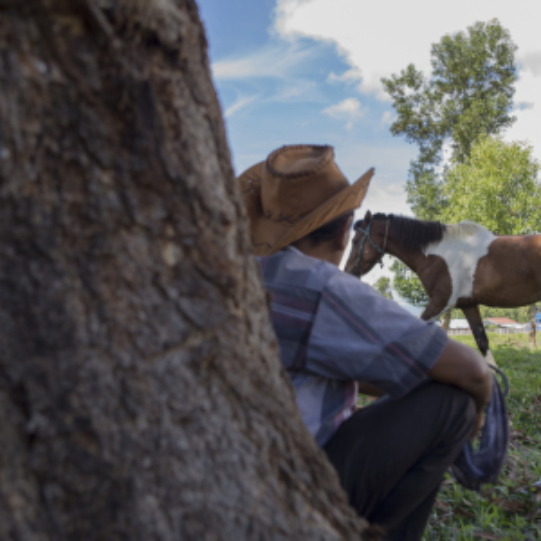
Checking: how far is the shirt sleeve @ x=370, y=338 from my camera right now? (in feet) Roughly is fine. Reply in plain English.
=> Along the camera's viewing axis, the shirt sleeve @ x=370, y=338 is 5ft out.
Determine whether the shirt sleeve @ x=370, y=338 is narrower than 0.3ft.
=> No.
